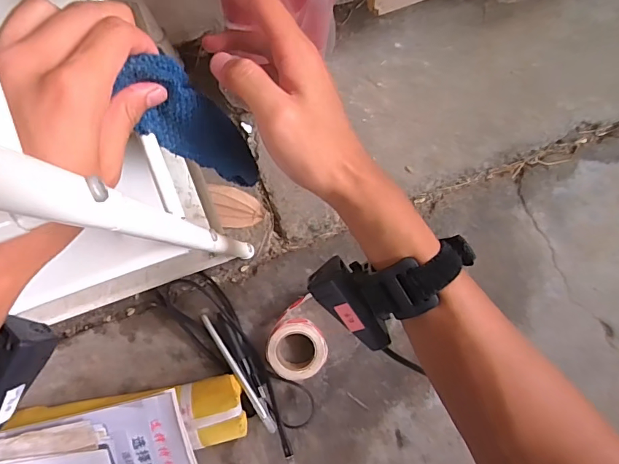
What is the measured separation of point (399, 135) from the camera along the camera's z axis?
0.52m

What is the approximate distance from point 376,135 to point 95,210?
409 mm

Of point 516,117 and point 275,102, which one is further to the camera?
point 516,117

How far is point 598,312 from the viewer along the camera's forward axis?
509mm

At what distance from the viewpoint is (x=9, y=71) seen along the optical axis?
19.5 centimetres

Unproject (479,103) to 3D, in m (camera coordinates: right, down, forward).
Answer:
(0.200, -0.151, 0.523)

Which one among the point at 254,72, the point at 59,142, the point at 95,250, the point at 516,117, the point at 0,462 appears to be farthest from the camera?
the point at 516,117

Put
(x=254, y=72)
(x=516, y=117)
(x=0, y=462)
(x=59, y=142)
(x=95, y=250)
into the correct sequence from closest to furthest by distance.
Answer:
(x=59, y=142), (x=254, y=72), (x=95, y=250), (x=0, y=462), (x=516, y=117)

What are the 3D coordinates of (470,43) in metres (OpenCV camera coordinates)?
(0.194, -0.227, 0.538)

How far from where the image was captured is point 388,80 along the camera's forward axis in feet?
1.73

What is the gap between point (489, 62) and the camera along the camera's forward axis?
533 millimetres

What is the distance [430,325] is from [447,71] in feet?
1.20

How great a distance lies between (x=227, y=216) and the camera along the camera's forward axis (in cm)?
50.4

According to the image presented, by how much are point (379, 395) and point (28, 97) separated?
44.5cm

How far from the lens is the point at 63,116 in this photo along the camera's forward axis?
7.84 inches

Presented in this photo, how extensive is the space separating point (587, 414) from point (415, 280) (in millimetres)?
130

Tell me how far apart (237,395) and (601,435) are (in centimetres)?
33.4

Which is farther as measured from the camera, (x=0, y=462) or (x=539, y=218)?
(x=539, y=218)

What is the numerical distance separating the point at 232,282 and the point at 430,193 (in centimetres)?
25.3

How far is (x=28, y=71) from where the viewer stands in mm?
199

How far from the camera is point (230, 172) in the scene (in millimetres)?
296

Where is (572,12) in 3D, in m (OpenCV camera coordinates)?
(0.318, -0.265, 0.539)

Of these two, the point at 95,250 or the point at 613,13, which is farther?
the point at 613,13
